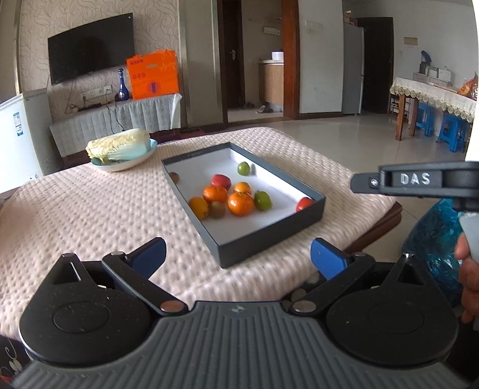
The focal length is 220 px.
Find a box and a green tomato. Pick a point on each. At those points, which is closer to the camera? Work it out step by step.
Box: at (257, 232), depth ~ 25.4 cm
Green tomato: at (262, 197), depth ~ 34.5 cm
Depths: 25.4 < 34.5
Answer: box
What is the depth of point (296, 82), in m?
2.521
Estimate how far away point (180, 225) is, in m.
0.342
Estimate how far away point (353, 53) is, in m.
2.606
